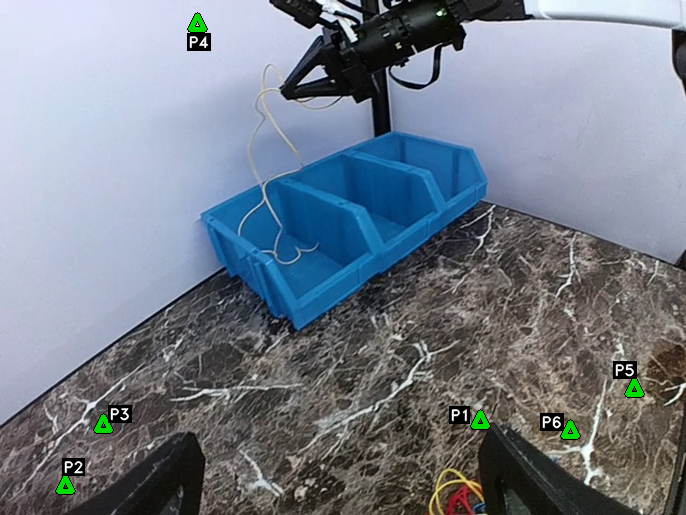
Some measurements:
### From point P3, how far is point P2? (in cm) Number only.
10.0

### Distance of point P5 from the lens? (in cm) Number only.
31.5

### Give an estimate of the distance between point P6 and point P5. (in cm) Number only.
11.0

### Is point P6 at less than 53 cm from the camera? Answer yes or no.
Yes

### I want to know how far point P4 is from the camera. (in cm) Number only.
45.8

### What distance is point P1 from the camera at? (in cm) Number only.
33.9

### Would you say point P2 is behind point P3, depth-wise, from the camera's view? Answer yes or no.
No

